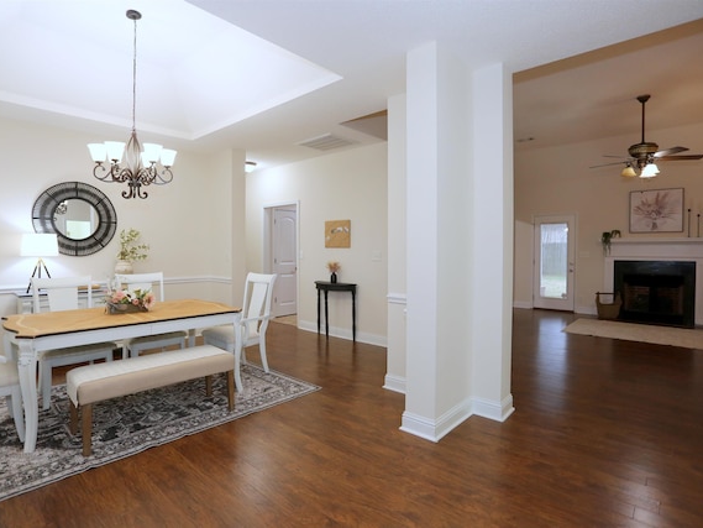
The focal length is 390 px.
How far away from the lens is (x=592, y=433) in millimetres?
2821

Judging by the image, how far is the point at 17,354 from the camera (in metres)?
2.62

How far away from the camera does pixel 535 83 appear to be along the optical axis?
4.46 m

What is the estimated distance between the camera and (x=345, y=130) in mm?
4797

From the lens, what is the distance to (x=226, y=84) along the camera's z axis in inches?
160

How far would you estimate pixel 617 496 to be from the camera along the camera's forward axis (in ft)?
6.91

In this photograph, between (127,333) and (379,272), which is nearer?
(127,333)

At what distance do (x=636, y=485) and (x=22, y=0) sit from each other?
551 centimetres

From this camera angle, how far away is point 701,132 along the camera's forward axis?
6.26 metres

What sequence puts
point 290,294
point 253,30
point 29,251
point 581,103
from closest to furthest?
point 253,30 → point 29,251 → point 581,103 → point 290,294

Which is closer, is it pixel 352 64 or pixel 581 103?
pixel 352 64

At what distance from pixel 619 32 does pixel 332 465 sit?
3.31m

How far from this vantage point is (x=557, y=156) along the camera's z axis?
7.51m

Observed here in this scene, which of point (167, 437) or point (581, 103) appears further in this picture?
point (581, 103)

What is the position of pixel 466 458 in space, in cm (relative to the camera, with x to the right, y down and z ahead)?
(72, 122, 248)

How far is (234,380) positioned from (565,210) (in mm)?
7187

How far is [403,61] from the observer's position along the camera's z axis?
298 cm

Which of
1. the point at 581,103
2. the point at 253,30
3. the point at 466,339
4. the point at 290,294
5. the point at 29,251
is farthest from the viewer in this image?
the point at 290,294

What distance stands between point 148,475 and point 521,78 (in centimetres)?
486

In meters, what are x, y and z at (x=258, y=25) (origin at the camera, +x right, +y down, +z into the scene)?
(-0.60, -1.55, 2.53)

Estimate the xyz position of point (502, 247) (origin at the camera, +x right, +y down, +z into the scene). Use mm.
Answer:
(1156, -123, 3037)

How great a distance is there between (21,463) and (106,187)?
3536 mm

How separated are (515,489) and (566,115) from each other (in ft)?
17.2
